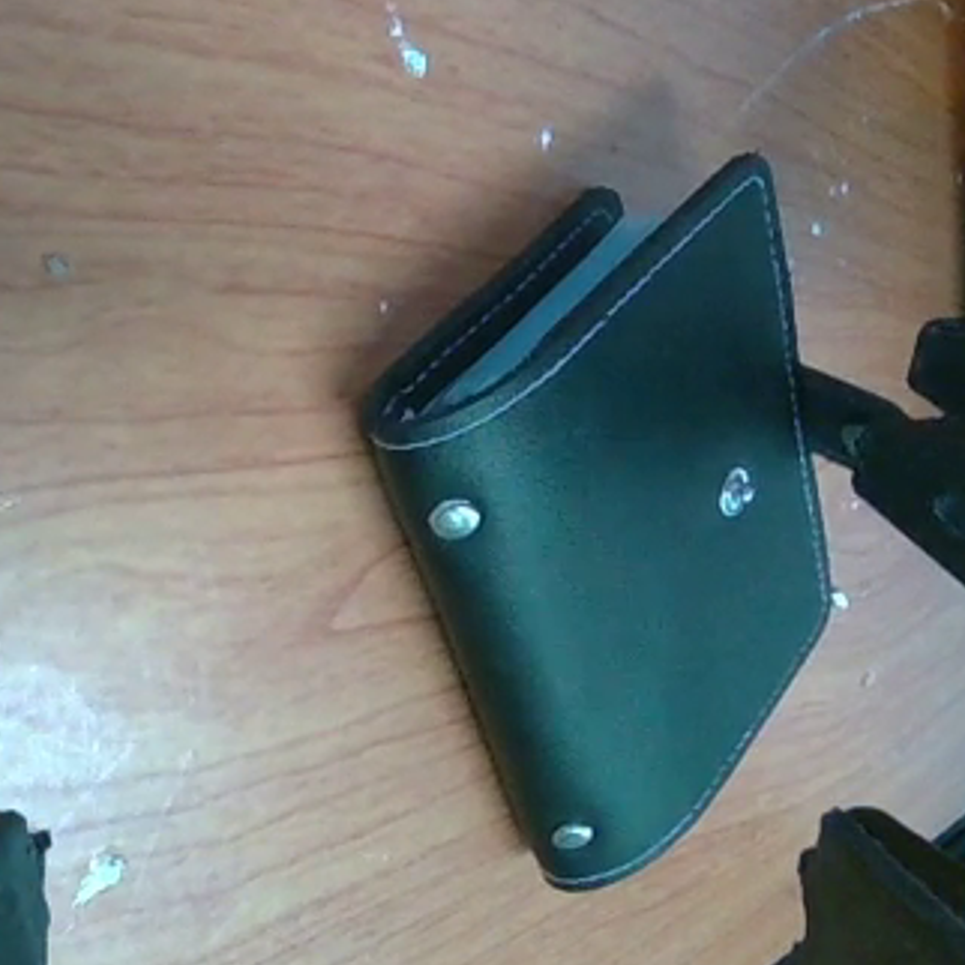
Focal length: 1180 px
Measured from the fingertips, the card holder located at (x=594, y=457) is 87 millimetres away.
